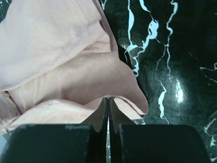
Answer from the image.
[request] Quick check: how far is point (132,147) from the pink cloth seen at (51,51)?
[A] 0.124 meters
[B] 0.411 meters
[C] 0.226 meters
[reply] [C]
[request] Quick sanity check: the pink cloth seen at (51,51) more than 0.3 meters out from the camera?
[A] Yes
[B] No
[reply] [B]
[request] Compared with point (53,78), is point (206,135) farther from the camera?
[A] No
[B] Yes
[reply] [A]
[request] In this photo, does point (192,86) lie less than 0.081 meters from the point the shot was taken from?
[A] No
[B] Yes
[reply] [A]
[request] From the camera, how far is point (17,13)?
[A] 0.221 meters
[B] 0.106 meters
[reply] [A]
[request] Which is nearer in depth, point (208,85) or point (179,156)?
[A] point (208,85)
[B] point (179,156)
[reply] [B]
